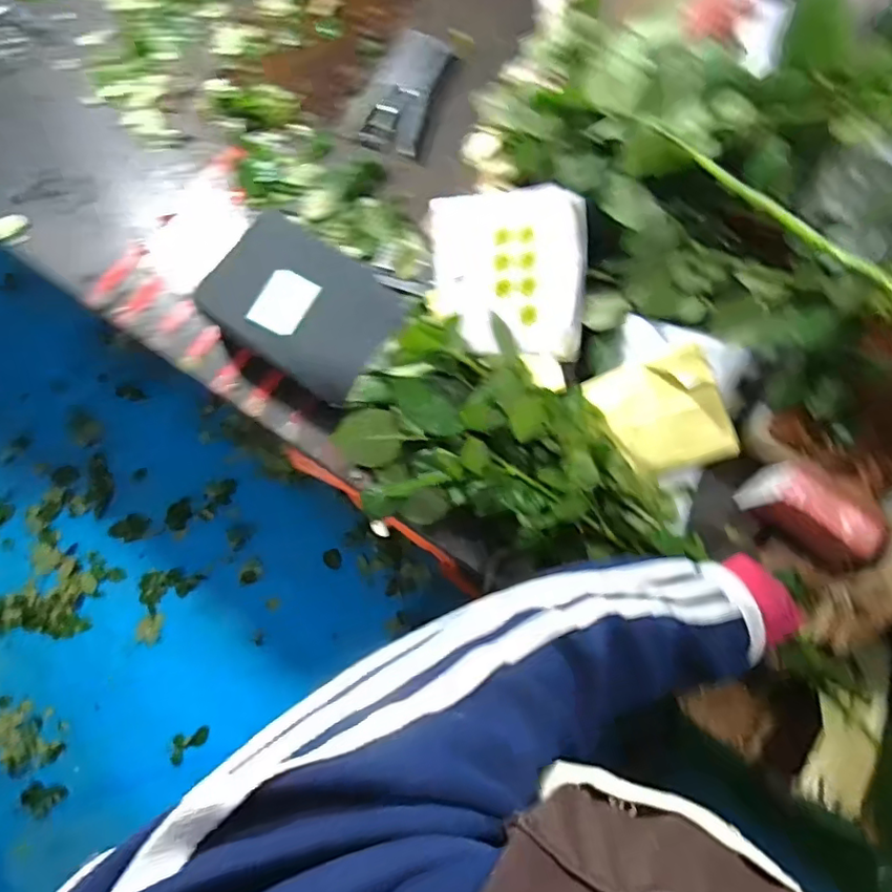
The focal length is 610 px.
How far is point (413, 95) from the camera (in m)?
0.799
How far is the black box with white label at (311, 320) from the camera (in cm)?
69.6
